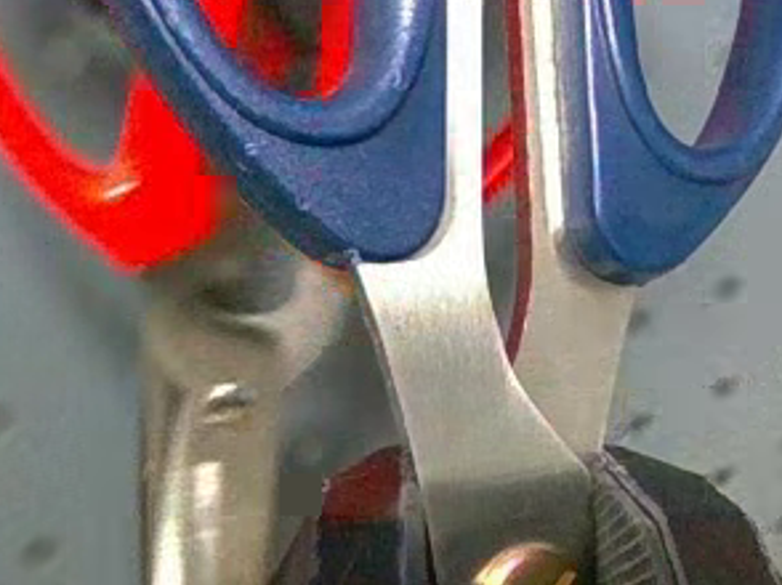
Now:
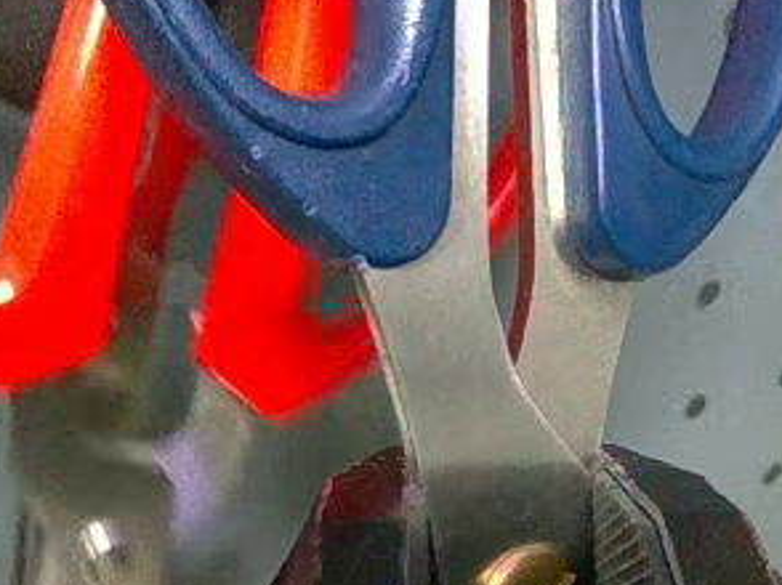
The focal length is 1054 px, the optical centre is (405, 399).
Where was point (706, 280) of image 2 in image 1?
hidden
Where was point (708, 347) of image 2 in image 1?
[737, 228]
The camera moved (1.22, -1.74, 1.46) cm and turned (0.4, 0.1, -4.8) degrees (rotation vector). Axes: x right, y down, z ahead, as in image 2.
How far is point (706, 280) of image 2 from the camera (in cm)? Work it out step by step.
In image 1: hidden, so can't triangulate
Estimated depth ≈ 18.9 cm
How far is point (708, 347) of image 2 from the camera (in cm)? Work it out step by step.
In image 1: (737, 228)
Lens distortion: small
Corrected for the turn = (737, 228) rotated by (-0.4, -0.1, 4.8) degrees = (747, 264)
Parallax in y = 264 - 347 = -83 px
Pixels from centre = 264 - 399 = -135 px
Depth = (focal length · move down - pixels from centre · move ahead) / parallax = (1054 · (-1.74) - (-135) · 1.46) / (-83) = (-1833.96 - (-197.1)) / (-83) = -1636.86 / (-83) = 19.7 cm
